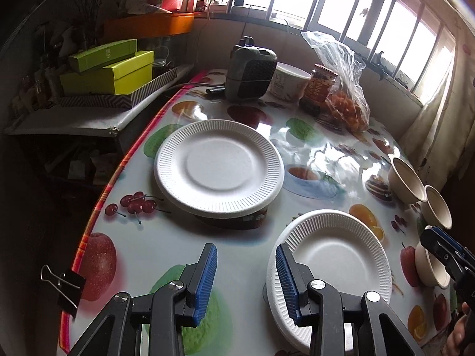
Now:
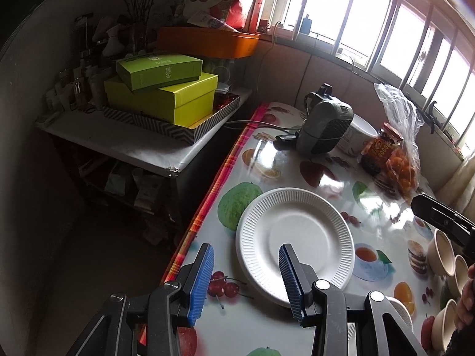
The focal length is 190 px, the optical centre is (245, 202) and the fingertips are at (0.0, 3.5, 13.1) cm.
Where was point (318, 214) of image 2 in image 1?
[242, 139]
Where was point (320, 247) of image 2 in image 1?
[243, 165]
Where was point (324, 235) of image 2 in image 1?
[248, 155]
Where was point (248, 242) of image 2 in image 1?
[165, 164]
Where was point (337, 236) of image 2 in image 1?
[262, 155]
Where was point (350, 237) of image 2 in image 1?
[278, 155]
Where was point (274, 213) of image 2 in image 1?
[194, 141]
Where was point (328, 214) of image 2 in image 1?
[252, 137]
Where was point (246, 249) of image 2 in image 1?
[163, 170]
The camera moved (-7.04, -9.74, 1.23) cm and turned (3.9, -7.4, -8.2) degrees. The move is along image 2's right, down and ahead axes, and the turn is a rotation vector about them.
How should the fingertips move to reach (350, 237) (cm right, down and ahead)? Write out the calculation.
Same point in image 1: (278, 155)
Lens distortion: too large to triangulate
Depth by eye ~ 25.6 cm
Right of the camera ~ 16.2 cm
Down from the camera ~ 5.5 cm
Offset = (right, down, depth) - fingertips = (16.2, 5.5, 25.6) - (0.0, 3.5, 13.1) = (16.2, 2.0, 12.5) cm
Between the fingers? no
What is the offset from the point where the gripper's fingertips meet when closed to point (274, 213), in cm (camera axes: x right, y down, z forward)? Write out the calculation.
Same point in image 1: (194, 141)
Lens distortion: too large to triangulate
Depth by eye ~ 27.0 cm
Right of the camera ~ 4.2 cm
Down from the camera ~ 1.7 cm
Offset = (right, down, depth) - fingertips = (4.2, 1.7, 27.0) - (0.0, 3.5, 13.1) = (4.2, -1.8, 13.9) cm
Between the fingers? no
